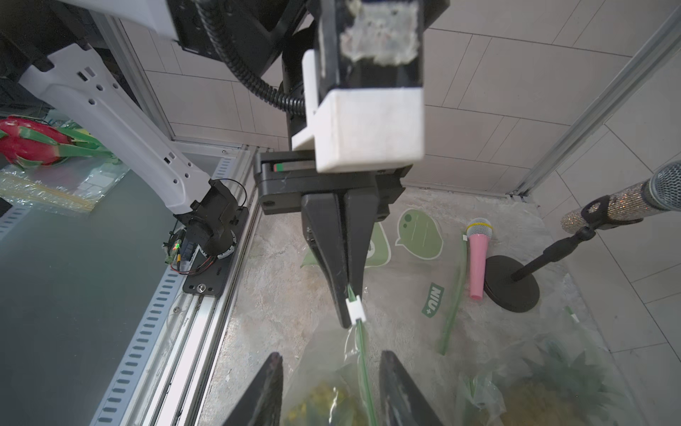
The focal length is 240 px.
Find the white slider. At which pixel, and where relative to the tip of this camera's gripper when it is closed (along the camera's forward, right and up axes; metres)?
(355, 309), offset (0.039, 0.014, 0.007)

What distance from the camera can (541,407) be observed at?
0.306 meters

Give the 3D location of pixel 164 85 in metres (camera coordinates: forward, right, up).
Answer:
(0.596, -0.414, 0.327)

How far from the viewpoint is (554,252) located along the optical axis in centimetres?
40.0

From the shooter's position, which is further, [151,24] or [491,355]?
[491,355]

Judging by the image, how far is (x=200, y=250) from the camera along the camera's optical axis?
1.590 feet

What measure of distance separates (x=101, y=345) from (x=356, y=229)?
50.2 cm

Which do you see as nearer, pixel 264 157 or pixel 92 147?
pixel 264 157

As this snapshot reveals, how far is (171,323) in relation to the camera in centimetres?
41.9

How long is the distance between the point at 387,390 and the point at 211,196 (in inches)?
15.20

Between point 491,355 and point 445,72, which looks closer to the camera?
point 491,355

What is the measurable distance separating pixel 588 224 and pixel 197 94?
827 millimetres

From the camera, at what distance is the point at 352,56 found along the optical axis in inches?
2.54

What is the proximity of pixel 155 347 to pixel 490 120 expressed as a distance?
2.712 ft

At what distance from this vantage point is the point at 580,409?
320 millimetres

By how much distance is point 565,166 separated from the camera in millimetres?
583

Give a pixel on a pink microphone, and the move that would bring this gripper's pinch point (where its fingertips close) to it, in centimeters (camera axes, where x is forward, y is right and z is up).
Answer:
[479,255], offset (40.9, 31.5, -0.7)

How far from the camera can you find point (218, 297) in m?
0.452

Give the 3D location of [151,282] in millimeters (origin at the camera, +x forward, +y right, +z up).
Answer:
(460, -343, -100)
